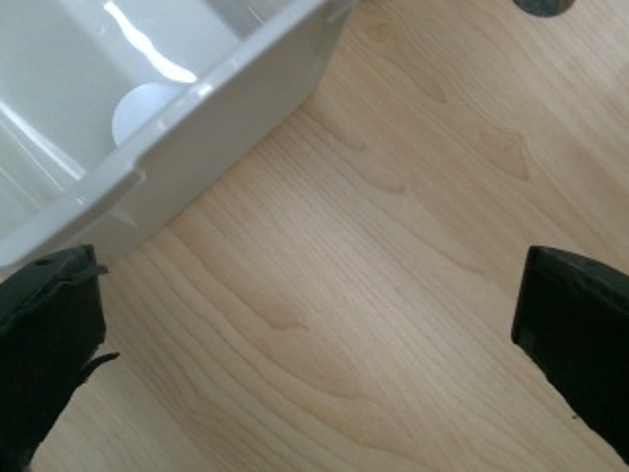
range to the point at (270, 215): 23.7 cm
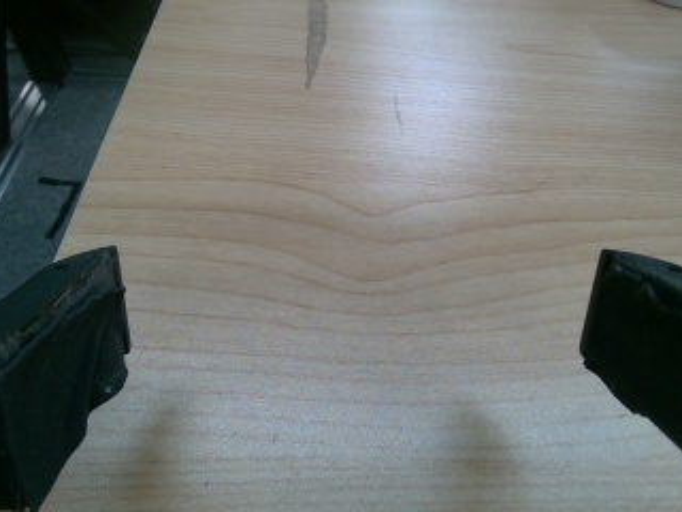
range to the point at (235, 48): 20.5 cm
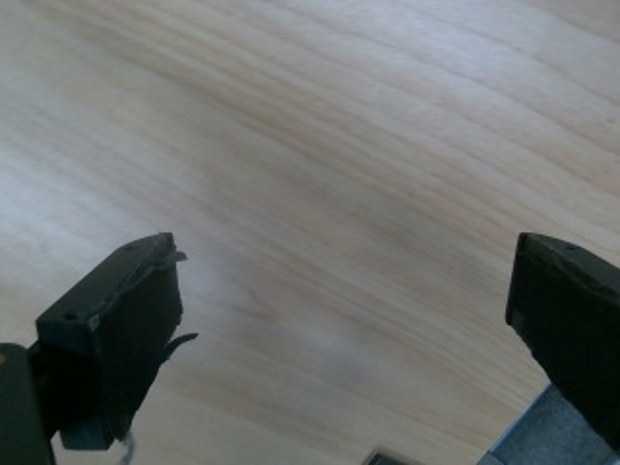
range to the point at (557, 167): 12.3 cm
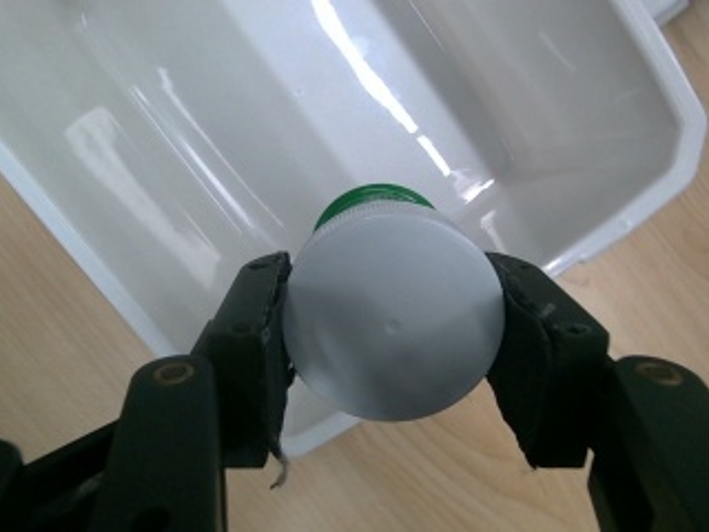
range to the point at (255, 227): 27.3 cm
